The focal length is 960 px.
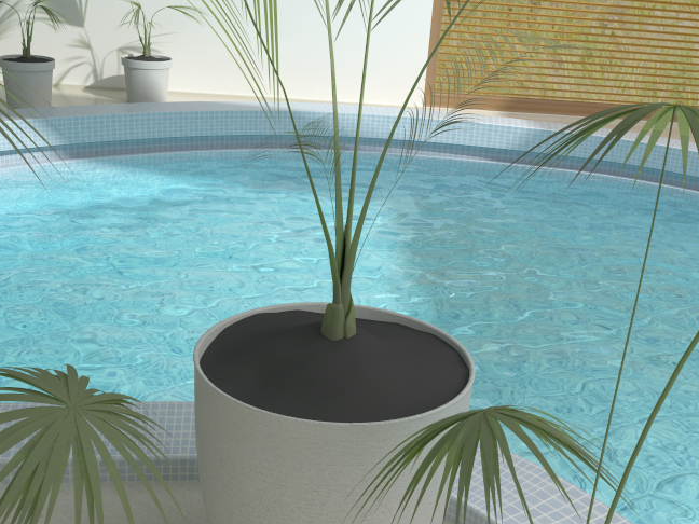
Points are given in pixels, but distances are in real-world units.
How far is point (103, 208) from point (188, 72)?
2775 millimetres

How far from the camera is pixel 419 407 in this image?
82.1 inches

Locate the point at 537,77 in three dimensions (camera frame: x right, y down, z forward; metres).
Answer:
(3.21, -3.15, 16.28)

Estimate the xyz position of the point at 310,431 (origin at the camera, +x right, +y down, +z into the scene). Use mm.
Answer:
(-81, 350, 1964)

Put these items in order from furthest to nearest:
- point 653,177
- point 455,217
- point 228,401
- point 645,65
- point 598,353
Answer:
1. point 645,65
2. point 653,177
3. point 455,217
4. point 598,353
5. point 228,401

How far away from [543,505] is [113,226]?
382cm

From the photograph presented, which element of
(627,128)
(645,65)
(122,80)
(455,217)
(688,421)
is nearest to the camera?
(627,128)

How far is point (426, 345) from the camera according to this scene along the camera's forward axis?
2.39 m

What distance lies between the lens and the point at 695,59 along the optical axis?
14.7 meters

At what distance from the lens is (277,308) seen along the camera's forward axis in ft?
8.28

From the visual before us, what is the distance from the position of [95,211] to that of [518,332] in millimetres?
2869

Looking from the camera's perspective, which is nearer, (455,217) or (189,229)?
(189,229)

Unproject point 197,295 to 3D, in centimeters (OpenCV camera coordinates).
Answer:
(-77, 17, 492)

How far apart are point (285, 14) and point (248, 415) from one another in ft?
22.9

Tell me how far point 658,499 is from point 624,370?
3.60 feet

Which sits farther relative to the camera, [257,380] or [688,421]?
[688,421]

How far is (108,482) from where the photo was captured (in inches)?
112

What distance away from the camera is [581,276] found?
5625 millimetres

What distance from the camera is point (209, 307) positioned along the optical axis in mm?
4789

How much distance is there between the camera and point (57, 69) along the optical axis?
851 cm

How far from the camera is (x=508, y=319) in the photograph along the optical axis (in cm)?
491

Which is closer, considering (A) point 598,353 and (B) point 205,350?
(B) point 205,350

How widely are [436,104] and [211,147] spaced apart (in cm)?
232
